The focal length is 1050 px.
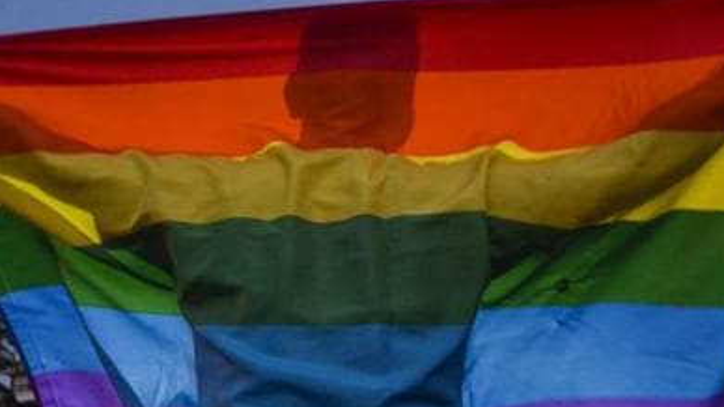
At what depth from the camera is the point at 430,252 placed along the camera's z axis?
9.31ft

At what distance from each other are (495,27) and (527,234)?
2.46ft

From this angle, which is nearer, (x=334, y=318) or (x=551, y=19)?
(x=334, y=318)

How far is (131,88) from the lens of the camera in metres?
3.38

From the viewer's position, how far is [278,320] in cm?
278

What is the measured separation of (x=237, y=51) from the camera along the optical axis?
333cm

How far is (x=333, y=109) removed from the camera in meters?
3.15

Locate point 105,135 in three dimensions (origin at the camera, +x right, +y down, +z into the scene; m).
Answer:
(-0.80, -0.21, 3.25)

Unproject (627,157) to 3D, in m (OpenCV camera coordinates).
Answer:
(0.76, -0.13, 3.02)

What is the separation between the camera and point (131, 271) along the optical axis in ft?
9.90

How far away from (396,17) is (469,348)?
108cm

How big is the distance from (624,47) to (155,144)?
147cm

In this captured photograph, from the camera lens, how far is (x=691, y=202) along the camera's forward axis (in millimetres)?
3039

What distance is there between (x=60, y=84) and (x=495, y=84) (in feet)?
4.58

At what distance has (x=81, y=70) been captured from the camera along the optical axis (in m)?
3.40

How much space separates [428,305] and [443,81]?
0.81 metres

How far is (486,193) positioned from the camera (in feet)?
9.70

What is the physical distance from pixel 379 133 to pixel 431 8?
0.48 m

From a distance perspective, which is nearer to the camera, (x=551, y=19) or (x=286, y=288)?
(x=286, y=288)

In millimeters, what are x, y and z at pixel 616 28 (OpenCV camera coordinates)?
(790, -541, 3274)
